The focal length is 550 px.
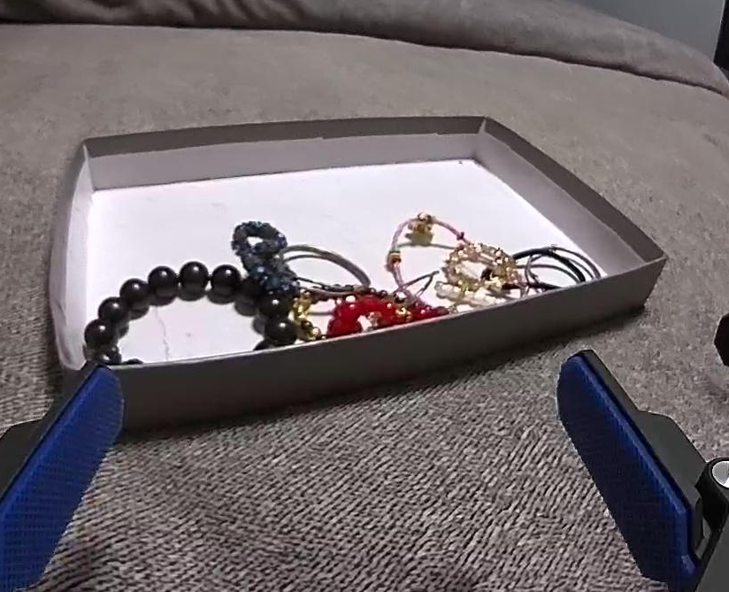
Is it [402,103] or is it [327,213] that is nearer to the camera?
[327,213]

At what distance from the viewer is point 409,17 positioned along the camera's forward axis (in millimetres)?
831

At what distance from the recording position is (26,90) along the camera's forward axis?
1.494ft

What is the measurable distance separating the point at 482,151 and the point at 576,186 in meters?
0.10

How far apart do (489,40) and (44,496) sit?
978mm

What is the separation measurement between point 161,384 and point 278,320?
6.7 cm

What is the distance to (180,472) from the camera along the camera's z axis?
0.551ft

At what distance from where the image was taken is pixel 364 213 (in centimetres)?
32.9

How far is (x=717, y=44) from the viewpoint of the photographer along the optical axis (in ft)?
5.11

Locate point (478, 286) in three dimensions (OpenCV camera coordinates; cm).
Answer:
(5.9, -0.4, 28.0)

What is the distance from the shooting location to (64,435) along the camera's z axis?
0.08m

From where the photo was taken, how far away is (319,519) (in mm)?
160

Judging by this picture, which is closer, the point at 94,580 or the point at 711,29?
the point at 94,580

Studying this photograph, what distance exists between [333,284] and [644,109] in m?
0.67

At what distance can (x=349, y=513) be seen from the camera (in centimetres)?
16.4

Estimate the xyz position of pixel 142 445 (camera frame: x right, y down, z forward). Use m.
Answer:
(-0.075, 0.054, 0.174)

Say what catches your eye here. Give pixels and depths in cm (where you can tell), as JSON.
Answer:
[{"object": "grey knitted bed cover", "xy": [341, 556], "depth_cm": 14.9}, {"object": "black round-bead bracelet", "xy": [172, 288]}, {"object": "white floor", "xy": [209, 224], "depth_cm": 29.5}]

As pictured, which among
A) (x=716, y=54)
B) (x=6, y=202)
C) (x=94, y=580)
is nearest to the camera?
(x=94, y=580)
